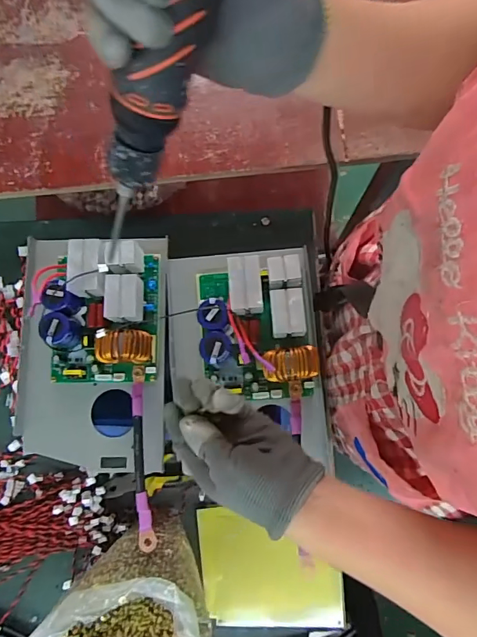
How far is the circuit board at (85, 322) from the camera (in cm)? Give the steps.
Opposite edges: (145, 255), (145, 381)
Physical size ≈ 13.9 cm
Apparent size = 381 - 255 = 126 px
Focal length ≈ 450 px
Distance = focal length × physical size / apparent size = 450 × 13.9 / 126 = 49.6 cm
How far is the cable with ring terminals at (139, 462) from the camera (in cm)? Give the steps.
Opposite edges: (134, 366), (148, 553)
Physical size ≈ 20.3 cm
Apparent size = √((148 - 134)² + (553 - 366)²) = 188 px
Distance = focal length × physical size / apparent size = 450 × 20.3 / 188 = 48.6 cm
